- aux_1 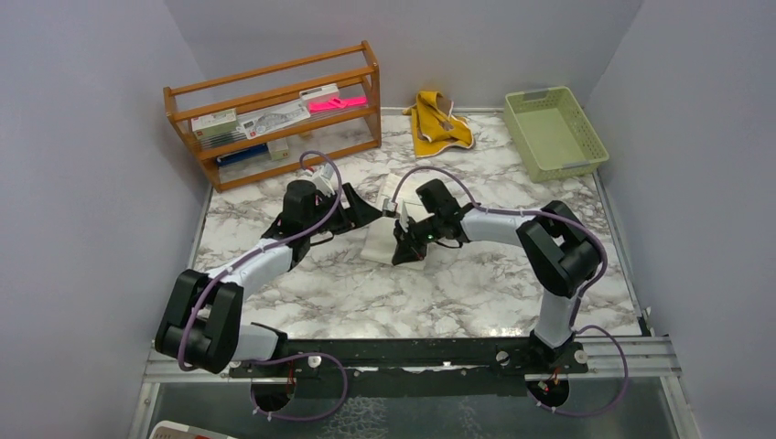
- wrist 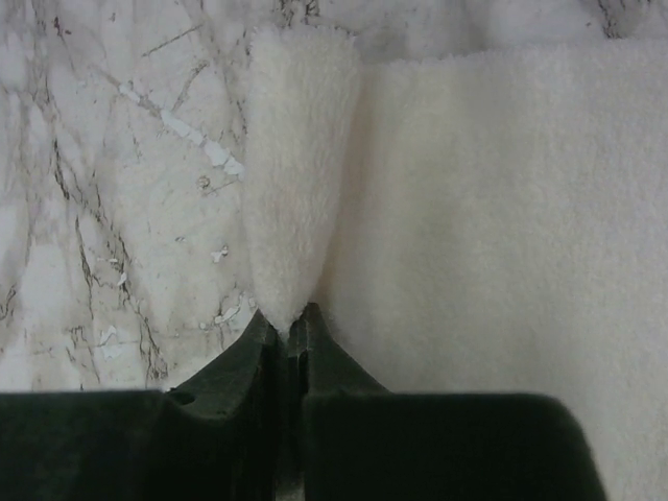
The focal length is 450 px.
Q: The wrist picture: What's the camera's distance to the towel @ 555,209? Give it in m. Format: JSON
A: {"result_m": 0.134}
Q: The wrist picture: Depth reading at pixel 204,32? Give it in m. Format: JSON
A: {"result_m": 0.185}
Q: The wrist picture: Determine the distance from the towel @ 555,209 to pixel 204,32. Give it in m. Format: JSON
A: {"result_m": 0.151}
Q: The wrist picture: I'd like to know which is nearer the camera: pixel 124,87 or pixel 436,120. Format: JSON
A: {"result": "pixel 436,120"}
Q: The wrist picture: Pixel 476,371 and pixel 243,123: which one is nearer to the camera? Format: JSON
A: {"result": "pixel 476,371"}
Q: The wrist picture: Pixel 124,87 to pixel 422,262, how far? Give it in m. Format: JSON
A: {"result_m": 0.153}
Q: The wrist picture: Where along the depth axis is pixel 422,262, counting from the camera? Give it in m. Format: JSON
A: {"result_m": 0.146}
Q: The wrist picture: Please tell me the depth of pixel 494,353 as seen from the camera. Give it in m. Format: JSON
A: {"result_m": 0.140}
